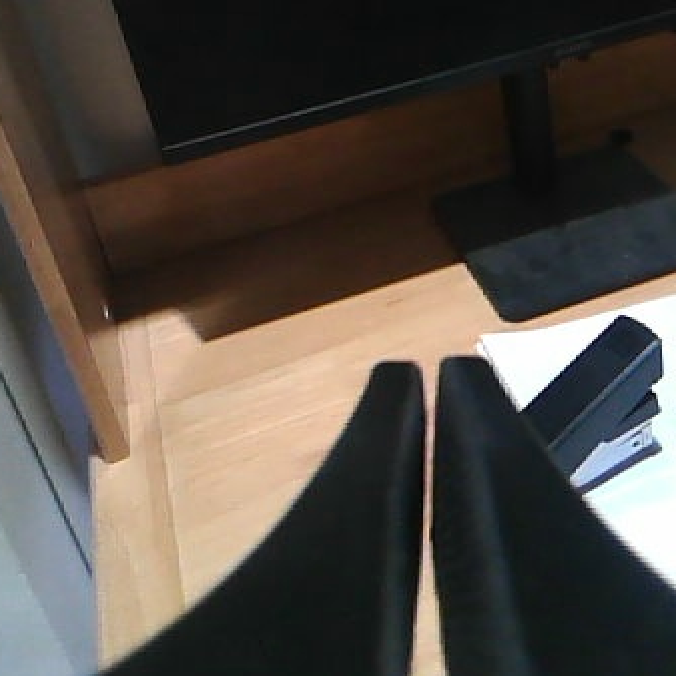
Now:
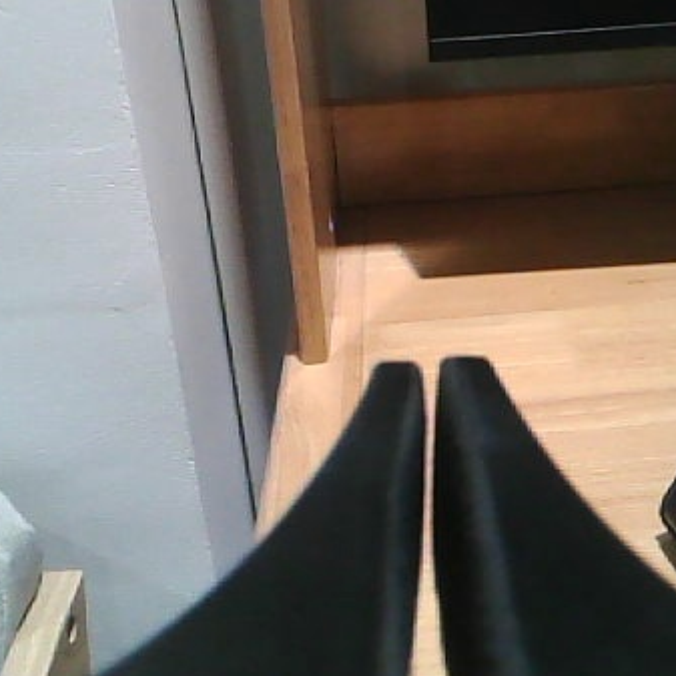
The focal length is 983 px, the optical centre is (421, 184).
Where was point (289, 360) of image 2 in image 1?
[94, 462]
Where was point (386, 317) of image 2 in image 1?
[178, 394]
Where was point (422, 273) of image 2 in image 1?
[204, 337]
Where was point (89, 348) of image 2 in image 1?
out of view
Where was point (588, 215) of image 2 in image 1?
[345, 238]
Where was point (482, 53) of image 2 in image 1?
[213, 152]
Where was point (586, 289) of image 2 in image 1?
[352, 320]
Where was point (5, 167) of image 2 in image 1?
out of view
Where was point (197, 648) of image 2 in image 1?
on the gripper
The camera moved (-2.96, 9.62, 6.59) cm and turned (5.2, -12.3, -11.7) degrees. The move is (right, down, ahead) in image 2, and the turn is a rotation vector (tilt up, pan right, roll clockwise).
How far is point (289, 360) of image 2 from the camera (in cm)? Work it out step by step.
Match in image 1: (94, 462)
Lens distortion: small
Without the rotation = (94, 462) rotated by (-5.2, 12.3, 11.7) degrees = (253, 493)
Disparity in y = 493 - 360 = 133 px
Pixels from centre = 493 - 184 = 309 px
Depth = (focal length · move down - pixels from centre · move ahead) / disparity = (983 · 9.62 - 309 · 6.59) / 133 = (9456.46 - 2036.31) / 133 = 7420.15 / 133 = 55.8 cm
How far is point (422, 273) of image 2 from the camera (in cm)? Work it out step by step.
Match in image 1: (204, 337)
Lens distortion: small
Without the rotation = (204, 337) rotated by (-5.2, 12.3, 11.7) degrees = (380, 398)
Disparity in y = 398 - 273 = 125 px
Pixels from centre = 398 - 184 = 214 px
Depth = (focal length · move down - pixels from centre · move ahead) / disparity = (983 · 9.62 - 214 · 6.59) / 125 = (9456.46 - 1410.26) / 125 = 8046.2 / 125 = 64.4 cm
